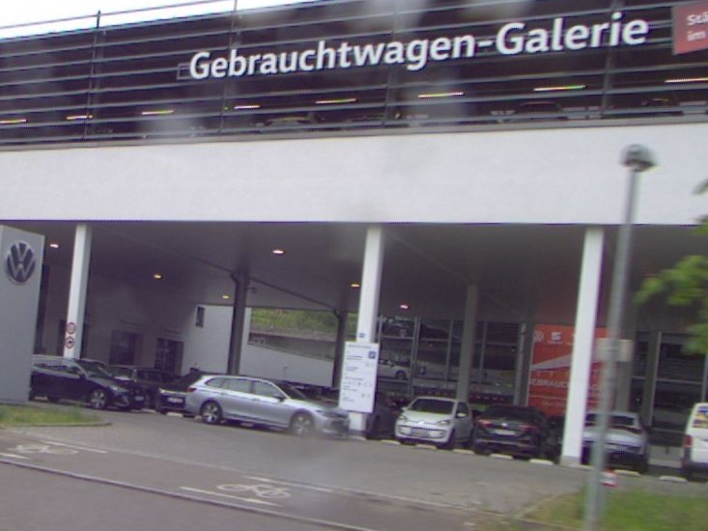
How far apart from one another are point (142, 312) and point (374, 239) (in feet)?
95.4

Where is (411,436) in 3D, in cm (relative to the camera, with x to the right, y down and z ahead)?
(161, 477, 2829)

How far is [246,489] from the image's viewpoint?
1341cm

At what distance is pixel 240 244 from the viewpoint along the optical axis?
34934 mm

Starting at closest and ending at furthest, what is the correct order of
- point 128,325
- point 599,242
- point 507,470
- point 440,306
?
point 507,470
point 599,242
point 440,306
point 128,325

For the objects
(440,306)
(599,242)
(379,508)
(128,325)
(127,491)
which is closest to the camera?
(127,491)

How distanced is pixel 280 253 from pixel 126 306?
20.0 m

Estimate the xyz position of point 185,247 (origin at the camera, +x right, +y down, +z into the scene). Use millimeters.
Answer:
(-6491, -715, 36813)

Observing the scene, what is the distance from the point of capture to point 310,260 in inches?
1467

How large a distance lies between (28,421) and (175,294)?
121ft

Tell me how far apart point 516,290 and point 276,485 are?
27809mm

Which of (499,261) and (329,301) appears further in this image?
(329,301)

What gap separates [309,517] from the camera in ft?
38.2

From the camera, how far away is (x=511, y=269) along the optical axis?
35683mm

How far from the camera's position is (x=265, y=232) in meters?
31.8

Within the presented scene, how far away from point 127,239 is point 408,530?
2636cm

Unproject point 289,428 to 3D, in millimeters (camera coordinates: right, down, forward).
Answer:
(-1775, 4323, 26485)

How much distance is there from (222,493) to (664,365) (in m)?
50.7

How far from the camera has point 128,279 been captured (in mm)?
49755

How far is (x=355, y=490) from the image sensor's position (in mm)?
14952

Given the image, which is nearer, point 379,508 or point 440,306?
point 379,508

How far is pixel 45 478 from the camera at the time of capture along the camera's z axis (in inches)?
479

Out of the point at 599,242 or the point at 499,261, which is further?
the point at 499,261
